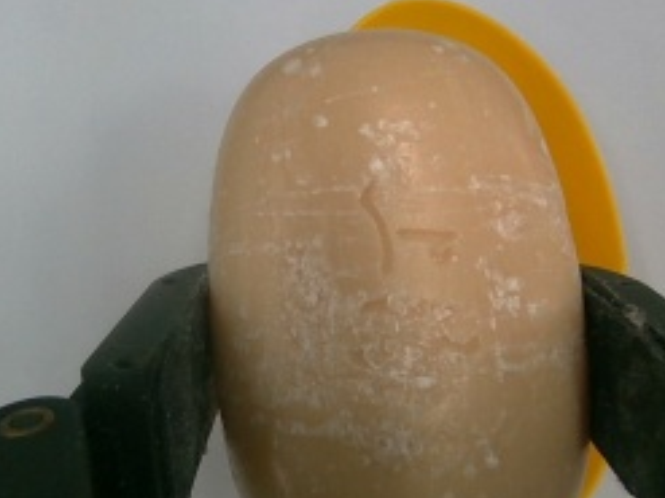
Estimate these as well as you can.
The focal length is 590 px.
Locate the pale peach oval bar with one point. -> column 397, row 318
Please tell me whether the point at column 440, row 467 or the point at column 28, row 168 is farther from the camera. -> Probably the point at column 28, row 168.
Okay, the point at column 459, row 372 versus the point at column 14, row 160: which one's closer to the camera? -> The closer one is the point at column 459, row 372.
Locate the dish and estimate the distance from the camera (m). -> column 569, row 157, 0.14 m
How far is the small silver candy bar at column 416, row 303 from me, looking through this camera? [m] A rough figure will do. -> There isn't a small silver candy bar in this view.
